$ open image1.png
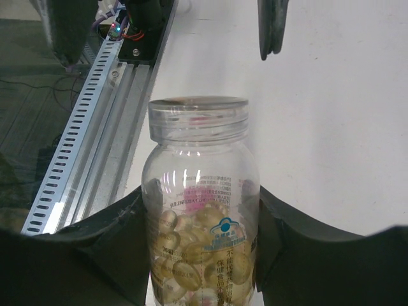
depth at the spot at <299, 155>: 354 millimeters
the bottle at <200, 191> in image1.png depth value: 89 millimeters
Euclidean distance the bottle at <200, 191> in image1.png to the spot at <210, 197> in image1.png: 4 millimeters
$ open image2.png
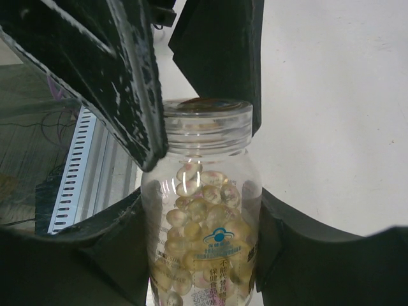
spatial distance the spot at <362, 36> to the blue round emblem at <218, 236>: 598 millimeters
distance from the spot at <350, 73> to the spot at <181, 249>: 504 millimeters
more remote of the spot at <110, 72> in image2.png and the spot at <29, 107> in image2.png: The spot at <29, 107> in image2.png
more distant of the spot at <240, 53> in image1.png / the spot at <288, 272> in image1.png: The spot at <240, 53> in image1.png
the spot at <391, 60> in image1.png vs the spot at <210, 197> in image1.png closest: The spot at <210, 197> in image1.png
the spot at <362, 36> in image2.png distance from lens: 512 millimeters
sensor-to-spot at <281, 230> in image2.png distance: 79 millimeters
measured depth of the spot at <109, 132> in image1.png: 391 millimeters
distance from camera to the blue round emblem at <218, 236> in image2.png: 92 millimeters
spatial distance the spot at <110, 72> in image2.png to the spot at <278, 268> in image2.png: 84 millimeters
